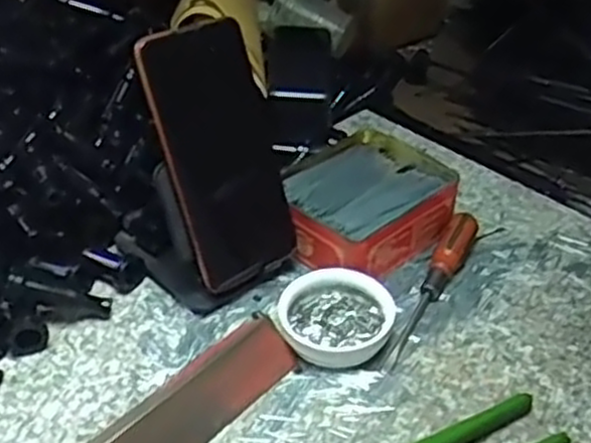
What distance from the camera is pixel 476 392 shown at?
0.485 metres

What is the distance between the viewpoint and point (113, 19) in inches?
28.50

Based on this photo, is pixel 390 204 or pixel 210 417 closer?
pixel 210 417

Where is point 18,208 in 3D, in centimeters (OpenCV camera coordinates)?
(-19.4, -0.9, 55.5)

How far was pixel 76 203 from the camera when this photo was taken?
0.572 m

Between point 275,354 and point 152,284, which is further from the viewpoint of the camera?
point 152,284

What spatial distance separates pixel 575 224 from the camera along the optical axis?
2.035 feet

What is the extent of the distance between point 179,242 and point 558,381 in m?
0.258

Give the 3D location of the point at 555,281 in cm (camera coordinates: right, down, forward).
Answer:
(19.0, 4.4, 56.7)

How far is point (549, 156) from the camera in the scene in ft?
2.388

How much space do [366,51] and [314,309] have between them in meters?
0.420

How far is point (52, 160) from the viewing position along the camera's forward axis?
0.586 meters

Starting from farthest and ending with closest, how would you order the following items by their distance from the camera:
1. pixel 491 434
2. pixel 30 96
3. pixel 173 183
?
1. pixel 30 96
2. pixel 173 183
3. pixel 491 434

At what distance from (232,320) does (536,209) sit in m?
0.270

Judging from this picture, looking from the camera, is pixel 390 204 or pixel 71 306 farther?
pixel 390 204

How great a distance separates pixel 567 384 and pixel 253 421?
0.199 m

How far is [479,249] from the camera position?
0.596 m

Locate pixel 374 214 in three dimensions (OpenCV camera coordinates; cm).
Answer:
(5.7, -0.5, 56.5)

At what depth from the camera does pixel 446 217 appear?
59.1 cm

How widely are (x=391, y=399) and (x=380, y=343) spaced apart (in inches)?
1.36

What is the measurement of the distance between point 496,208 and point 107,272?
0.311 m

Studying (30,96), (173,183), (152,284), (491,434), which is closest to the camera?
(491,434)

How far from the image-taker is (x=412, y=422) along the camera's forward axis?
463 millimetres
